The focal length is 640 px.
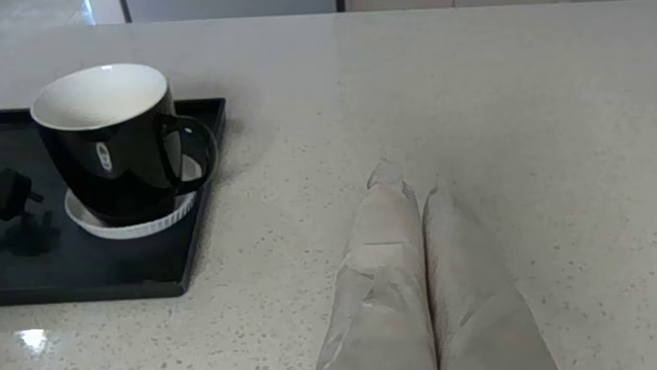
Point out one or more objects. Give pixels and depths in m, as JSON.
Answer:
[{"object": "black cup", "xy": [111, 144], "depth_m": 0.417}]

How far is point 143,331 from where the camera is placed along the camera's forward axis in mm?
385

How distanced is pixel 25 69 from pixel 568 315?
21.83 inches

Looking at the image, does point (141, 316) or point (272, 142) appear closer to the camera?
point (141, 316)

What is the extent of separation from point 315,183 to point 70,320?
0.20 metres

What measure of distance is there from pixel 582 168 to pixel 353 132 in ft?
0.61

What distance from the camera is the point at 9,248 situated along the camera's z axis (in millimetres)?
450

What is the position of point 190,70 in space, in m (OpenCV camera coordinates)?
(-0.130, -0.107, 0.634)

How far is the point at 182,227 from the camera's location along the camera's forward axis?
456 millimetres

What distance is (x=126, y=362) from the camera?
368 millimetres

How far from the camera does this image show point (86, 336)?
385mm

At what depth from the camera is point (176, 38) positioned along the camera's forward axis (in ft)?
2.27

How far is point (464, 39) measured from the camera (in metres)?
0.66

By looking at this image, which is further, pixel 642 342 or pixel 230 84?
pixel 230 84

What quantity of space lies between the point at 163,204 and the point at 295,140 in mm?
128

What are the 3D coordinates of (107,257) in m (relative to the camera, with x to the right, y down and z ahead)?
(-0.148, 0.050, 0.437)

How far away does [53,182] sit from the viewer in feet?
1.66
